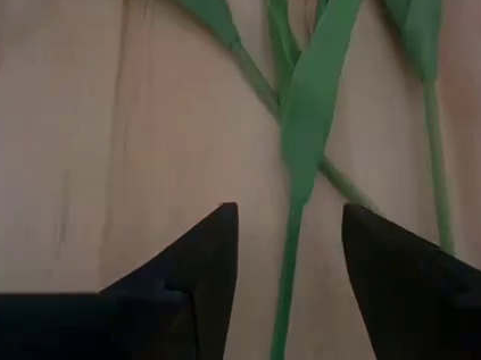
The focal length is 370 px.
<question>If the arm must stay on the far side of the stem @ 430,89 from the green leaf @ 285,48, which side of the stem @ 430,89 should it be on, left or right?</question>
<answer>right</answer>
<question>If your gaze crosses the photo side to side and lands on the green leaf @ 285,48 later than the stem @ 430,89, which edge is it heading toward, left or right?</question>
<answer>left</answer>
